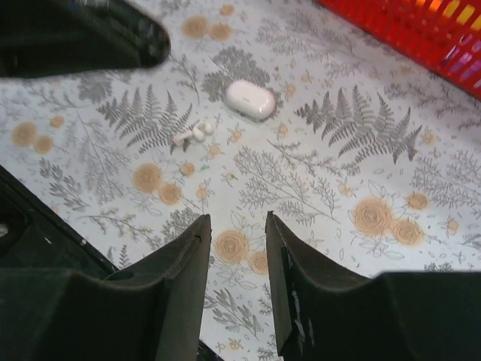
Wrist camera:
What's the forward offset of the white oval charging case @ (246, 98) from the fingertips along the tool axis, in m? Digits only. 0.246
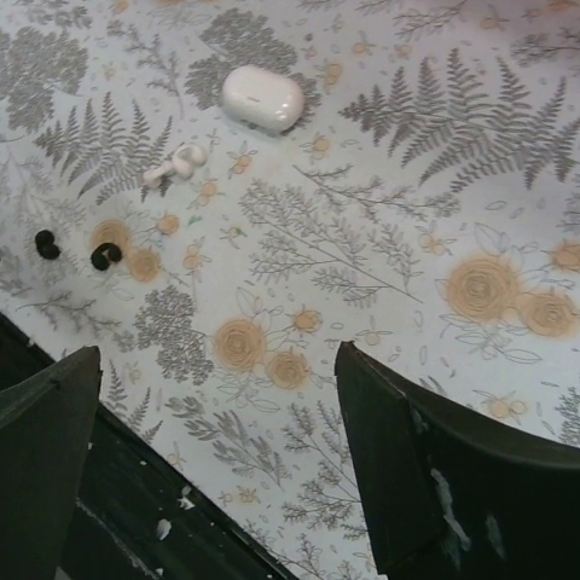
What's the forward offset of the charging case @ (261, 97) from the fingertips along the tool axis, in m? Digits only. 0.261
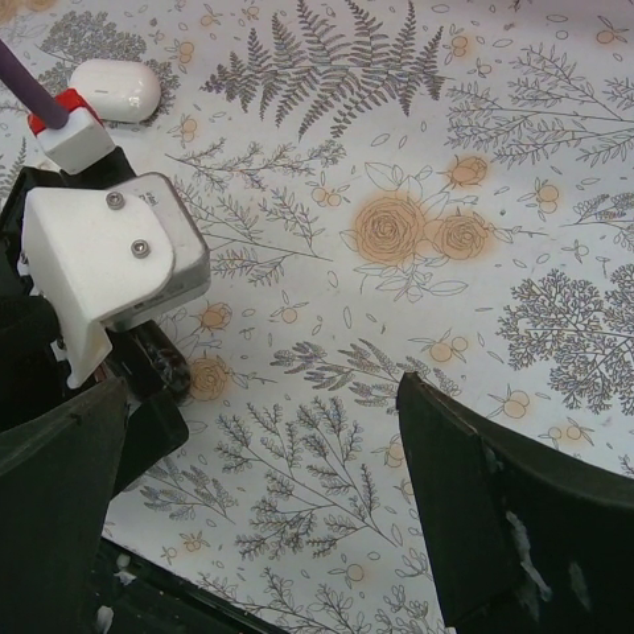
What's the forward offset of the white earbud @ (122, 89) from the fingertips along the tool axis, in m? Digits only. 0.256
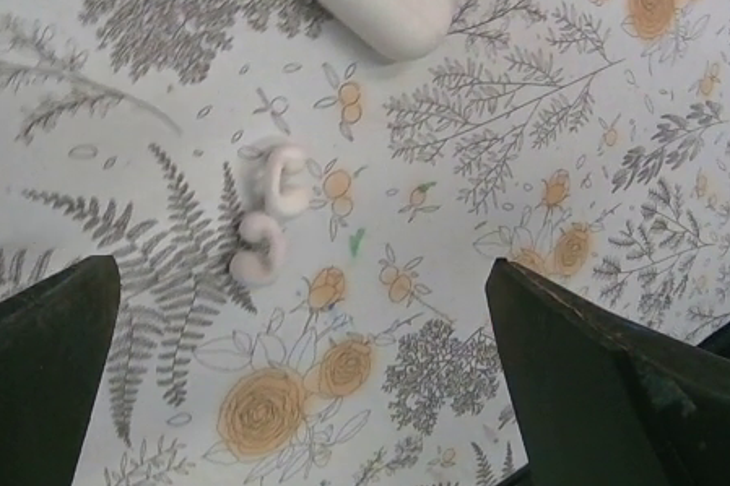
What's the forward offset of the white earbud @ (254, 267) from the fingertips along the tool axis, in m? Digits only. 0.047
